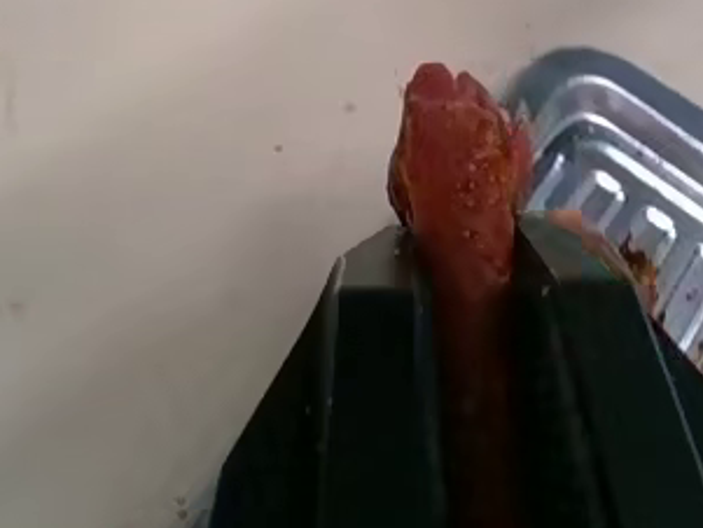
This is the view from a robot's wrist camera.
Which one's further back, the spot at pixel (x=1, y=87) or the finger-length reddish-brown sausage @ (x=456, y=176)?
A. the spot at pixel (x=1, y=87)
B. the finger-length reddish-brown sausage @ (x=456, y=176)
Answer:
A. the spot at pixel (x=1, y=87)
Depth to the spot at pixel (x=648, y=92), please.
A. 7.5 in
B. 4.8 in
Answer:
A. 7.5 in
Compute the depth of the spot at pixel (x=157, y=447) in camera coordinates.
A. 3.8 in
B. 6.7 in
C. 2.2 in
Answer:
B. 6.7 in
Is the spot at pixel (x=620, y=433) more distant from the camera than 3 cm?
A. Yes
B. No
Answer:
A. Yes
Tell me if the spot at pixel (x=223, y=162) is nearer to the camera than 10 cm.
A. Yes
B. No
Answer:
B. No
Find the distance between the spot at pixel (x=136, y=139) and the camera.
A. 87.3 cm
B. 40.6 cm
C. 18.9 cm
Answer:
C. 18.9 cm
